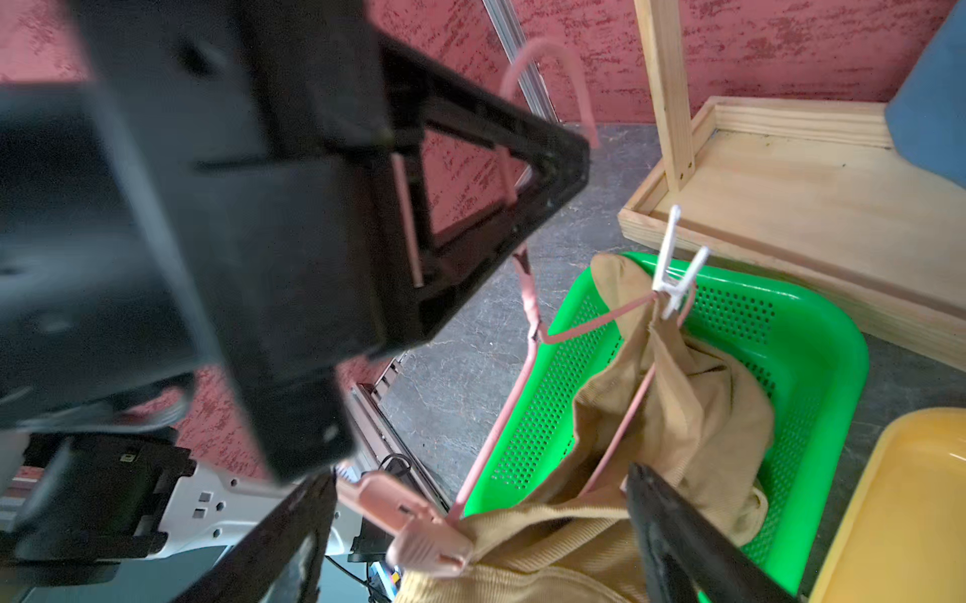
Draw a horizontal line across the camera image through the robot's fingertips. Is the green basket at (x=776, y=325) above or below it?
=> above
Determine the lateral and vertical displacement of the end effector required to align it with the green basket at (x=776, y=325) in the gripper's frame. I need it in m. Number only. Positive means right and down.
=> [0.31, 0.09]
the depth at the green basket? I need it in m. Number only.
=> 0.35
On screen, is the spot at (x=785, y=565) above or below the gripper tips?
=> below
